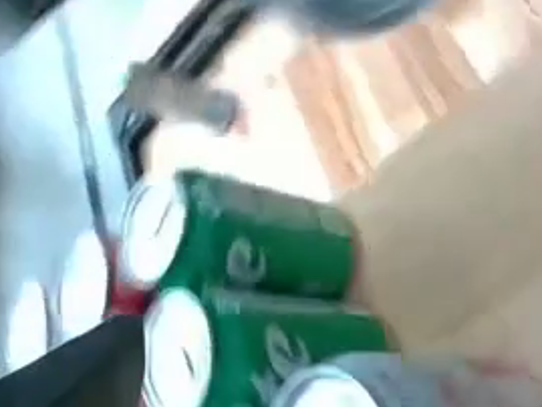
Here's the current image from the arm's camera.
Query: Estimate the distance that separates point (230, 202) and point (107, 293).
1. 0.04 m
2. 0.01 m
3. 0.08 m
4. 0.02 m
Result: 3.
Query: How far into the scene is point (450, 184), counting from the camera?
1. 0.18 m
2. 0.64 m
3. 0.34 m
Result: 3.
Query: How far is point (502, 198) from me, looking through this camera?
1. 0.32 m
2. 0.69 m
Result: 1.
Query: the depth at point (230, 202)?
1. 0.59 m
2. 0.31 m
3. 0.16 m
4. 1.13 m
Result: 2.
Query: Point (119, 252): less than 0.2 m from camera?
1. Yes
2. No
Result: 2.
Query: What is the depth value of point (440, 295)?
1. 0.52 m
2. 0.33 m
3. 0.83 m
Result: 2.
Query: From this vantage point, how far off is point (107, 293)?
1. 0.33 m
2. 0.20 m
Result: 1.
